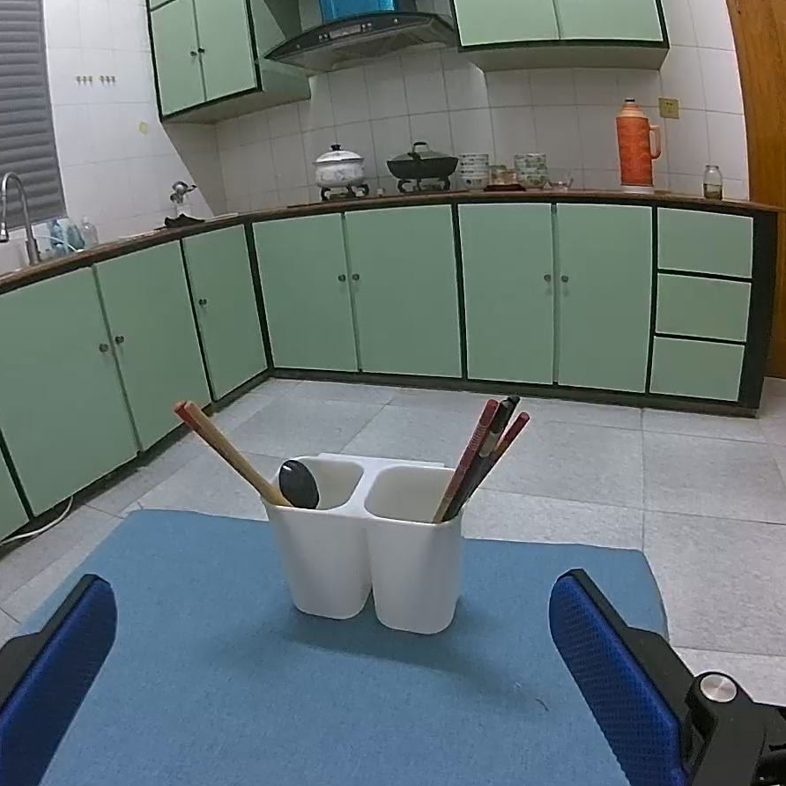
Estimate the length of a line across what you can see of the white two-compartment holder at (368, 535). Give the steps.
Physical size ≈ 14.3 cm
Edge pixels: (274, 533), (462, 551)
Apparent size = √((462 - 274)² + (551 - 533)²) = 189 px
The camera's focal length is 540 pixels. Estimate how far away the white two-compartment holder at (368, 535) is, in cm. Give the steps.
Depth = focal length · physical size / apparent size = 540 · 14.3 / 189 = 40.9 cm
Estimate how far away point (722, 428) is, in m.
1.582
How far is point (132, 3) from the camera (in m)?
2.020
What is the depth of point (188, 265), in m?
2.005
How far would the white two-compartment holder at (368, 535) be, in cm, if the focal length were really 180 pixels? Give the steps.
Depth = focal length · physical size / apparent size = 180 · 14.3 / 189 = 13.6 cm
